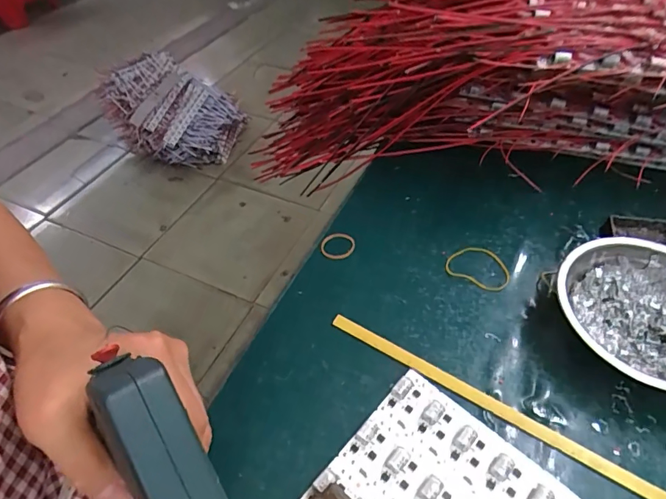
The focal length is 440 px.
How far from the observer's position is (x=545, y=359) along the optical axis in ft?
1.074

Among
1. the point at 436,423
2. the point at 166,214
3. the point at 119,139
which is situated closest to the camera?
the point at 436,423

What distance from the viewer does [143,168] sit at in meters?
1.720

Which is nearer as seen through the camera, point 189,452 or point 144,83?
point 189,452

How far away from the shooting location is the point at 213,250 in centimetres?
142.5

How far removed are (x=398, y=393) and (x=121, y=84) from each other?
1.701 m

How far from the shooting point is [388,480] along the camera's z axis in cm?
27.7

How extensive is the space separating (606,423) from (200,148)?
61.89 inches

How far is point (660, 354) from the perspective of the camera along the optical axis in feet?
1.053

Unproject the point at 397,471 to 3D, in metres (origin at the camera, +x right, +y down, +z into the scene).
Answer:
(0.040, 0.139, 0.276)

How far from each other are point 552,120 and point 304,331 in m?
0.330

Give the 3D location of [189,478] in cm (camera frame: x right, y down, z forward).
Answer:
(-5.7, 9.1, 17.8)

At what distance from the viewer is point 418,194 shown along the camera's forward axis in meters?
0.453

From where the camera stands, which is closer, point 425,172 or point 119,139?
point 425,172

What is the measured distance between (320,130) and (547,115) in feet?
0.844

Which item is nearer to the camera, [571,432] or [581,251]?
[571,432]

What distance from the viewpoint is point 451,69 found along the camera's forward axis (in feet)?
1.291

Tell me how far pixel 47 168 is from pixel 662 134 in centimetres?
211.9

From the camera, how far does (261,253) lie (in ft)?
4.411

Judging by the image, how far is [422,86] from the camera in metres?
0.423

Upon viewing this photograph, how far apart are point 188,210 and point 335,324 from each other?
51.55 inches

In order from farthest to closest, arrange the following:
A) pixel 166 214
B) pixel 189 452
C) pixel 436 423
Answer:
pixel 166 214 > pixel 436 423 > pixel 189 452

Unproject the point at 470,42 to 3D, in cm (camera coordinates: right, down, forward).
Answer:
(12.3, -18.5, 39.1)
